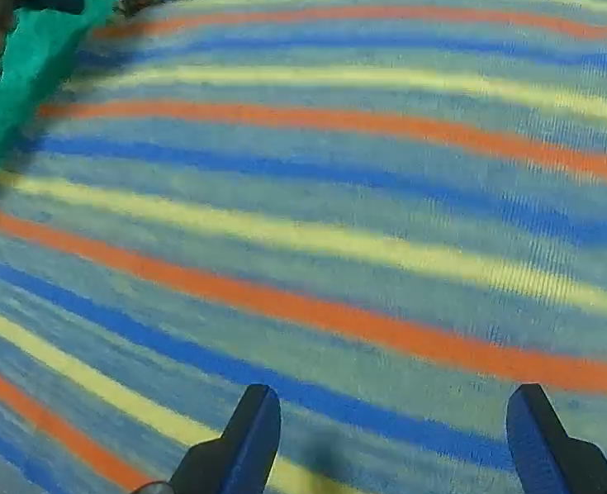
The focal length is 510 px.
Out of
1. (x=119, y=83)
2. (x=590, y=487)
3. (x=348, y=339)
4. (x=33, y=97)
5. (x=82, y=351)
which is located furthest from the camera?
(x=33, y=97)

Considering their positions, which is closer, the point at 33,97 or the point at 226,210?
the point at 226,210

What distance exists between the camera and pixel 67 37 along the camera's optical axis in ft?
1.248

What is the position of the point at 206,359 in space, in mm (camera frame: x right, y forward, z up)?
(-33, 167, -37)

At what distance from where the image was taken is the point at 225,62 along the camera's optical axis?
0.844 ft

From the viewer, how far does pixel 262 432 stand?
10.6cm

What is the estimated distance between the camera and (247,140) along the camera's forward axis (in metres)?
0.216

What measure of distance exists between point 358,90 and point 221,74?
0.270 ft

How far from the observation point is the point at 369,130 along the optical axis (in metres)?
0.194

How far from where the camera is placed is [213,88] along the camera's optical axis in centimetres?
24.7

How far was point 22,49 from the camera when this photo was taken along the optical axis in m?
0.422

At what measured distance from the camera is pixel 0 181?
0.960ft

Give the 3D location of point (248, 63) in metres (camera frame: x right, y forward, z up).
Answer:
(-0.030, 0.249, 0.094)

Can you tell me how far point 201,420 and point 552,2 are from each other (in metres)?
0.234

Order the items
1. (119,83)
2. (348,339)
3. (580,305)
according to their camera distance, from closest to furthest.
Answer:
(580,305), (348,339), (119,83)

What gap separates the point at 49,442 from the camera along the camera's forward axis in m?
0.174

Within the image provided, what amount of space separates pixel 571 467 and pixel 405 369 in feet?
0.224

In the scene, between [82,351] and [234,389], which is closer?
[234,389]

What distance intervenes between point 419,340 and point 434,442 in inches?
1.20

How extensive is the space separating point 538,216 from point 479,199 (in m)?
0.021

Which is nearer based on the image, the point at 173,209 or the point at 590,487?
the point at 590,487

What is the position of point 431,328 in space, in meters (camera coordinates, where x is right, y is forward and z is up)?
(0.037, 0.145, -0.024)

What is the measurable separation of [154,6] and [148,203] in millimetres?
204
